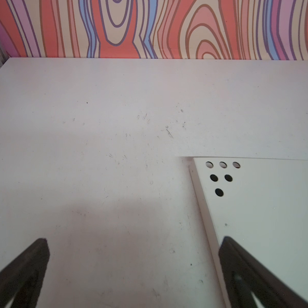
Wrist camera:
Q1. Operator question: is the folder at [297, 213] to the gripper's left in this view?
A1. No

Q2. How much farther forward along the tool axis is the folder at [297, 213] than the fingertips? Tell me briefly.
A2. About 5.2 cm.

